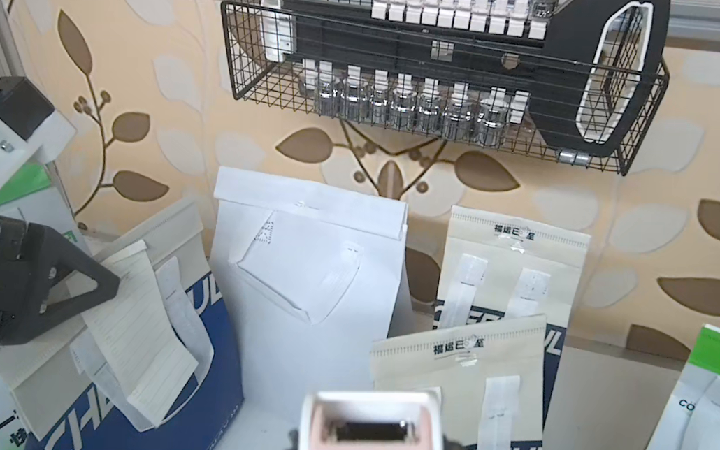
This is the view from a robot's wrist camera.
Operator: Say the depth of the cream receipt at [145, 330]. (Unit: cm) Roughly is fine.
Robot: 42
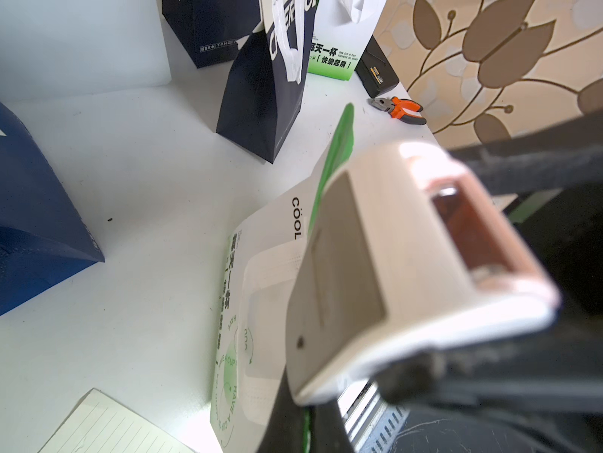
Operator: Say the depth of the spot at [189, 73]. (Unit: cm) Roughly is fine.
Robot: 39
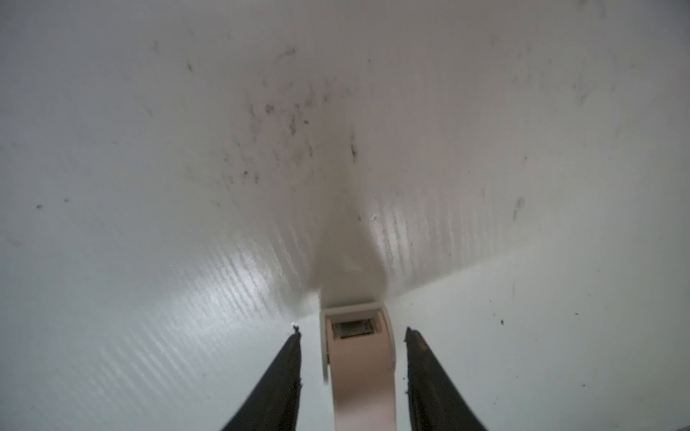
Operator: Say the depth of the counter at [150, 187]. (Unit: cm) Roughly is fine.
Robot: 8
